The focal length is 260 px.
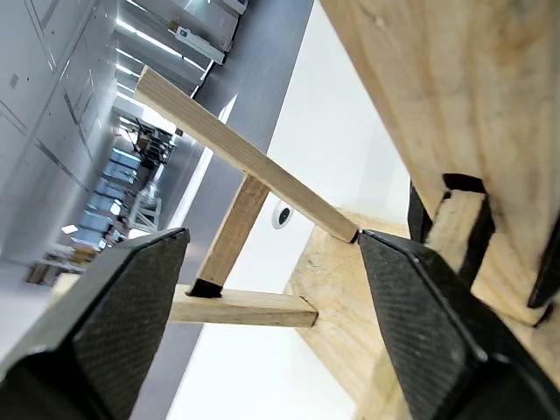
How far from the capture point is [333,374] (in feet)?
0.782

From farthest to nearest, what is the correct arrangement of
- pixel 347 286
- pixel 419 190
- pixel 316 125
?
pixel 316 125 → pixel 347 286 → pixel 419 190

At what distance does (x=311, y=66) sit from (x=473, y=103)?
1.608 ft

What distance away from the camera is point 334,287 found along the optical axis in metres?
0.269

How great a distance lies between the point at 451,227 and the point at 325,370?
218 millimetres

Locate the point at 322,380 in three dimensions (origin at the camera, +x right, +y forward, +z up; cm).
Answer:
(3.9, 24.6, -14.4)

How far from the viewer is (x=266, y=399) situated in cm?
29.4

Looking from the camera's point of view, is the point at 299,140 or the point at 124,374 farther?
the point at 299,140

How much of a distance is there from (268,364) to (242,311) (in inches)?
4.81

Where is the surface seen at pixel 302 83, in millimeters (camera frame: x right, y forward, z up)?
(39, 479, 254)

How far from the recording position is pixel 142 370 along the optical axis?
6.9 cm

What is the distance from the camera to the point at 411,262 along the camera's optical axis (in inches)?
2.63

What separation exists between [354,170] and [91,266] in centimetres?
28.2

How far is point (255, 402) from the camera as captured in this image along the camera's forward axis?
1.004ft

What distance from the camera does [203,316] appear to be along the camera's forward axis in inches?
8.34

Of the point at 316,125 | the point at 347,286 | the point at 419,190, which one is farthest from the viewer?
the point at 316,125

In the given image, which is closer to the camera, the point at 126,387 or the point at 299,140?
the point at 126,387

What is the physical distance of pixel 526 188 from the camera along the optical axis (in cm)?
6.6

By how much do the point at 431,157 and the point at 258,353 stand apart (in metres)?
0.323

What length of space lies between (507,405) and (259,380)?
31.8 cm

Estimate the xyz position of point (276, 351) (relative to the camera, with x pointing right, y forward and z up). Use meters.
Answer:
(-0.004, 0.307, -0.147)

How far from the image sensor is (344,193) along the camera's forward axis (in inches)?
11.96
